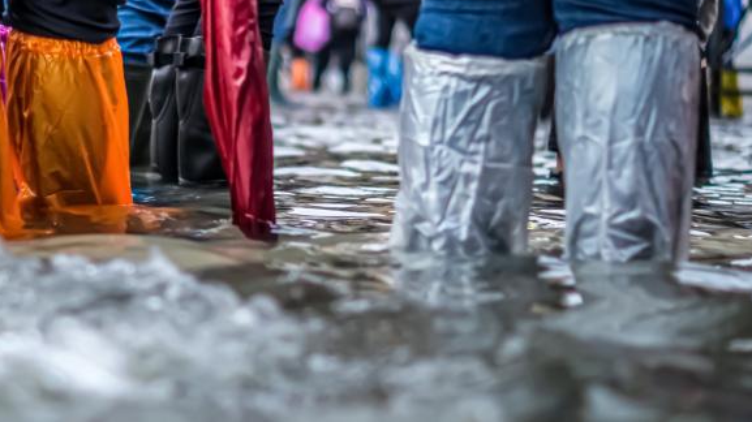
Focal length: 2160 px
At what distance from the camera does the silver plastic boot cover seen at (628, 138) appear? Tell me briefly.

About 8.4 ft.

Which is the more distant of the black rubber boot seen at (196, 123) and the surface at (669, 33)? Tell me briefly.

The black rubber boot seen at (196, 123) lies farther out.

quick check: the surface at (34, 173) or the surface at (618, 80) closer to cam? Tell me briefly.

The surface at (618, 80) sits closer.

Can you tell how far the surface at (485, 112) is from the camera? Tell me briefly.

I'd estimate 8.7 ft.

